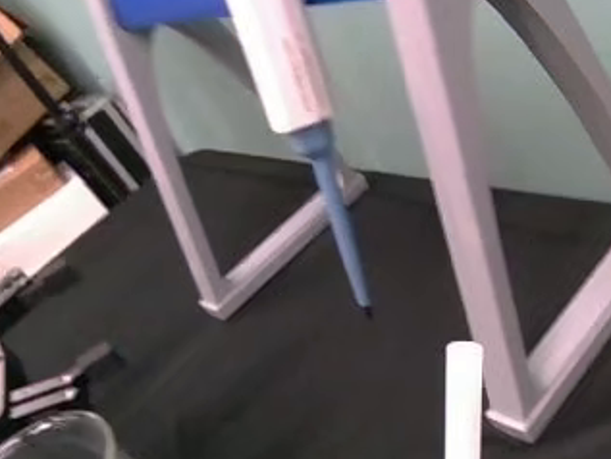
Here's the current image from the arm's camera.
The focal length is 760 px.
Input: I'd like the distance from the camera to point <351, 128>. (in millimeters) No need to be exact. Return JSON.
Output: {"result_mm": 1146}
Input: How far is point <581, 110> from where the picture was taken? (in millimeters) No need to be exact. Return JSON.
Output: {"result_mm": 356}
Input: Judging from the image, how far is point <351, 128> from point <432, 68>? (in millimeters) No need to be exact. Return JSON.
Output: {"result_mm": 871}
